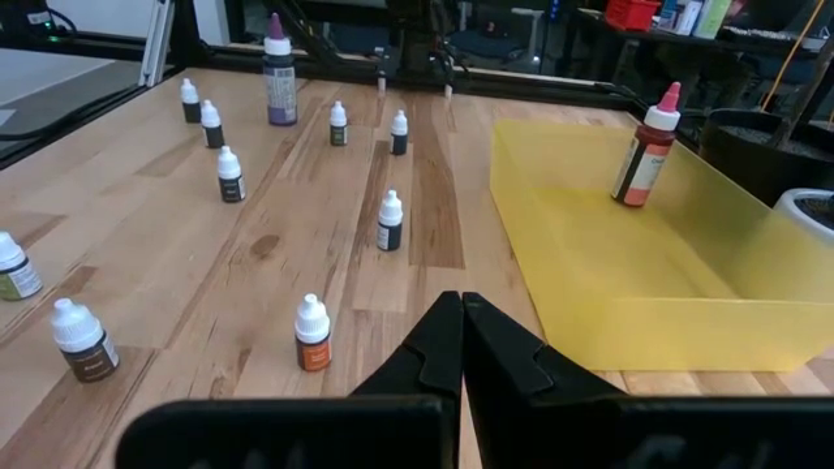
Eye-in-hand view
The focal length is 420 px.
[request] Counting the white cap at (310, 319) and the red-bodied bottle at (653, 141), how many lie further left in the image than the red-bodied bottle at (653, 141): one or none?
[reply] One.
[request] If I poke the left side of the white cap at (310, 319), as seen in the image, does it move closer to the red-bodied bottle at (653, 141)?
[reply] Yes.
